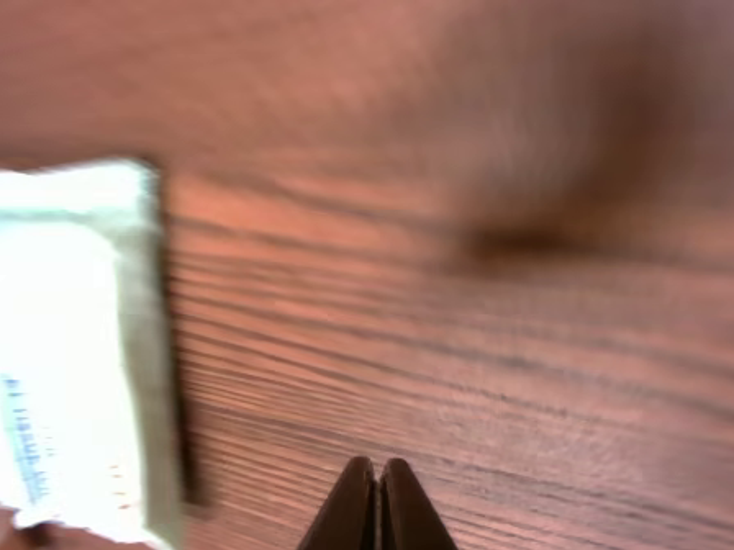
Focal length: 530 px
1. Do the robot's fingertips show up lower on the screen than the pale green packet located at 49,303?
Yes.
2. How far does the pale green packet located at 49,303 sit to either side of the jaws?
8.8 cm left.
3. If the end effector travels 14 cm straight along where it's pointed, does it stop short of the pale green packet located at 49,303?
No.
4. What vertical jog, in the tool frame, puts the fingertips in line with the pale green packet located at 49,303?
0.9 cm up.
